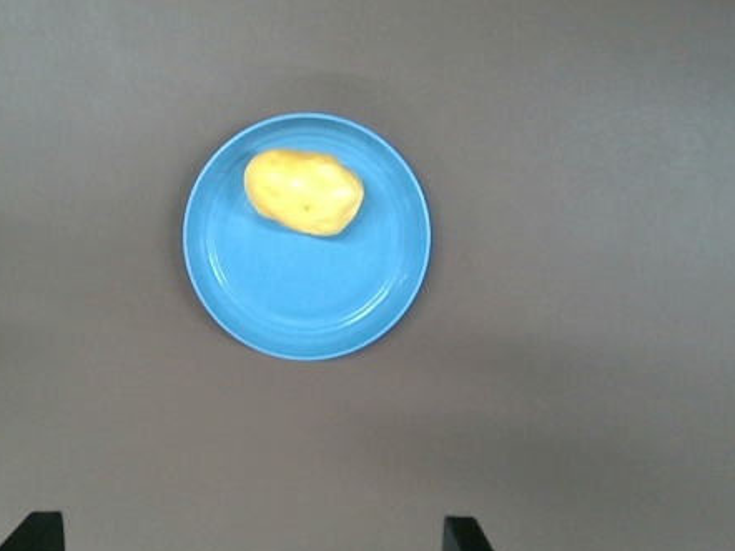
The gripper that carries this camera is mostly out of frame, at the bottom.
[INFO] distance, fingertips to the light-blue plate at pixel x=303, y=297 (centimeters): 37.8
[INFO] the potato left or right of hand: right
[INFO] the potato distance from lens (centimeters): 47.6
